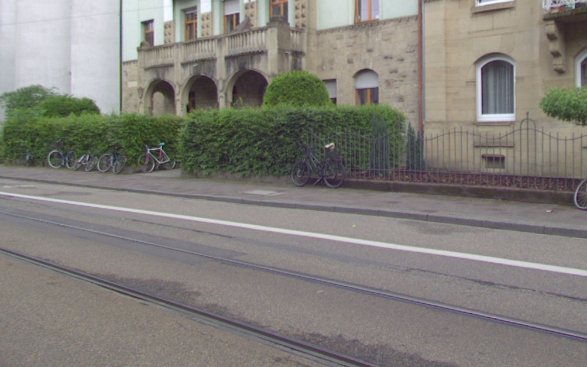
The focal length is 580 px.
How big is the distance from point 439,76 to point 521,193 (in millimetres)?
8432

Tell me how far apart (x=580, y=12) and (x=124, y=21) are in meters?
25.5

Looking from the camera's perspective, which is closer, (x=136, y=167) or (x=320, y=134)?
(x=320, y=134)

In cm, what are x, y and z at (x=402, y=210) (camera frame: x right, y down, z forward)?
(199, 48, 1053)

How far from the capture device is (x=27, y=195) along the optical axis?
15.9 metres

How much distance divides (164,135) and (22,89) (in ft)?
87.8

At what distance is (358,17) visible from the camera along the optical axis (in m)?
21.6

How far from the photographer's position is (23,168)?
1066 inches

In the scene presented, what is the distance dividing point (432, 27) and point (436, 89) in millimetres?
2009

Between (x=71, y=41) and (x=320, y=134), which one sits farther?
(x=71, y=41)

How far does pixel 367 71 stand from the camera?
21.2 m

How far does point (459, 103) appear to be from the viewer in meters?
18.5

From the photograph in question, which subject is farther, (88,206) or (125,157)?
(125,157)

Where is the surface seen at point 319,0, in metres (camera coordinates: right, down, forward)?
(1.02, -6.98, 22.37)

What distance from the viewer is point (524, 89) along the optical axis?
55.4 feet

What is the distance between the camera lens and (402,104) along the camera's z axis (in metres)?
20.0

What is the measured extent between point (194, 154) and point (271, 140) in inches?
142

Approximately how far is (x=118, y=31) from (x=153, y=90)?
12510mm

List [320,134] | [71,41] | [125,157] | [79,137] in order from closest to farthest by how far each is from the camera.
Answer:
[320,134] → [125,157] → [79,137] → [71,41]

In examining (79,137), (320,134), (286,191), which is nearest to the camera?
(286,191)

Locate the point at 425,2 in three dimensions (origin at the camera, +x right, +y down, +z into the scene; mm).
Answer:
(4430, -5850, 18751)

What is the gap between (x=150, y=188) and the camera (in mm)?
16795

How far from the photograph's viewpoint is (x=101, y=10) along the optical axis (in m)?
38.3
